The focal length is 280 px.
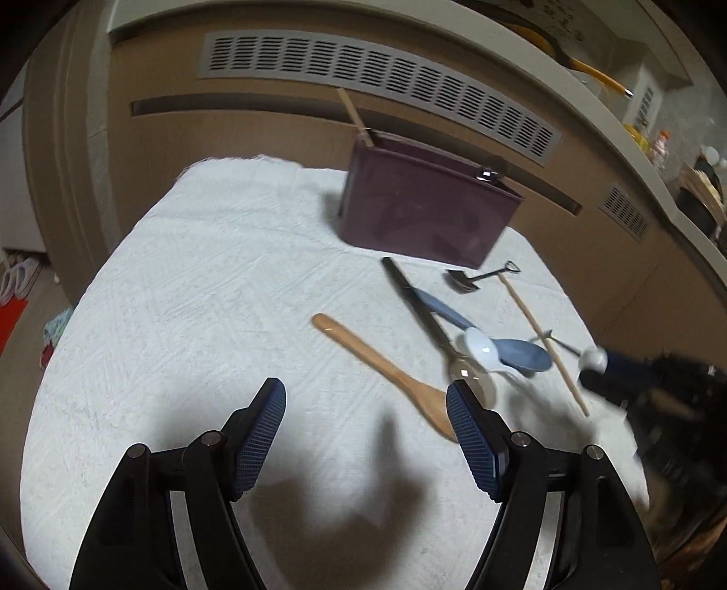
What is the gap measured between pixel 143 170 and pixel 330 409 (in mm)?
508

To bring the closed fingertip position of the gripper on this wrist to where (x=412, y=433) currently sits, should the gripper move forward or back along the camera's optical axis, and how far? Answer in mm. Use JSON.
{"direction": "forward", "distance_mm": 30}

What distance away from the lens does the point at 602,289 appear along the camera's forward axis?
0.607 meters

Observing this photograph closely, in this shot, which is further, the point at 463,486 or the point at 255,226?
the point at 255,226

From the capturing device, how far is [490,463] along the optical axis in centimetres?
6.6

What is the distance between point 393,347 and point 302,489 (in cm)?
11.9

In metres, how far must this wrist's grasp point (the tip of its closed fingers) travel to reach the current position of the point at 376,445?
0.051

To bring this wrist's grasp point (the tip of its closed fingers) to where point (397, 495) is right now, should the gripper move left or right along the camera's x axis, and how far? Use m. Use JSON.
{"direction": "right", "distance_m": 0.019}

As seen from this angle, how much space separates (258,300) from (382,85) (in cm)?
33.4

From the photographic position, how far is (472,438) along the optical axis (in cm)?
8.1

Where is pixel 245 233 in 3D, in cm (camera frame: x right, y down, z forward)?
(-11.6, -7.2, 24.9)

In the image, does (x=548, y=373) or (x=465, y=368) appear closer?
(x=465, y=368)

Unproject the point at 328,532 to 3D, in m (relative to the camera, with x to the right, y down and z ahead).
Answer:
(-0.018, 0.115, 0.107)

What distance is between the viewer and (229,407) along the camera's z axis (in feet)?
0.460

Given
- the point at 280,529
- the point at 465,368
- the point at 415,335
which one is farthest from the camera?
the point at 415,335

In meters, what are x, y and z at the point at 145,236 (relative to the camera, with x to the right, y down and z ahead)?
(-0.219, -0.070, 0.209)

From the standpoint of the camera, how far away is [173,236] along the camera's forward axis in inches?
8.64

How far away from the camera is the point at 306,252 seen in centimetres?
25.4

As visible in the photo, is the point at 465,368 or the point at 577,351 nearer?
the point at 465,368

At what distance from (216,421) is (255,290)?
0.352 feet

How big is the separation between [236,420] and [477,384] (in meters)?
0.167

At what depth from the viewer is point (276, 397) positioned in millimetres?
102

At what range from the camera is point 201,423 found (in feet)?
0.419

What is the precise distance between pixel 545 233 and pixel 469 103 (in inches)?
12.41

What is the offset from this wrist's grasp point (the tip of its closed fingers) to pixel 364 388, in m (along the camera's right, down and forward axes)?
(0.000, 0.018, 0.045)

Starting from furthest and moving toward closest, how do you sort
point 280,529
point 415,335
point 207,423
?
point 415,335 > point 207,423 > point 280,529

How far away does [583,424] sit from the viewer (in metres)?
0.194
